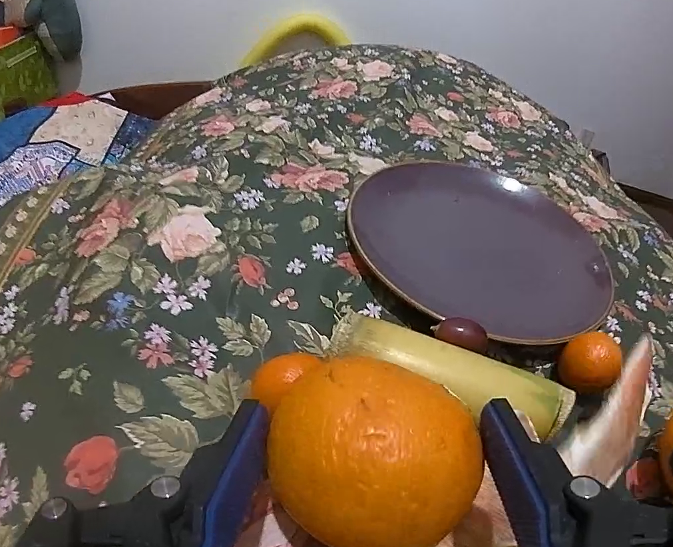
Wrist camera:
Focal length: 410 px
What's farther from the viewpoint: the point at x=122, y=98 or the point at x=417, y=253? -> The point at x=122, y=98 lies farther out.
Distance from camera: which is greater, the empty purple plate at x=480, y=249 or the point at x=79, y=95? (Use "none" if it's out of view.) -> The point at x=79, y=95, I'd say.
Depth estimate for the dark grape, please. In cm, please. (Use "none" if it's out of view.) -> It's roughly 18.7 centimetres from the lens.
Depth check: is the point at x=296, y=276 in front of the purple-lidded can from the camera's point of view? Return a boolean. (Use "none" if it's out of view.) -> none
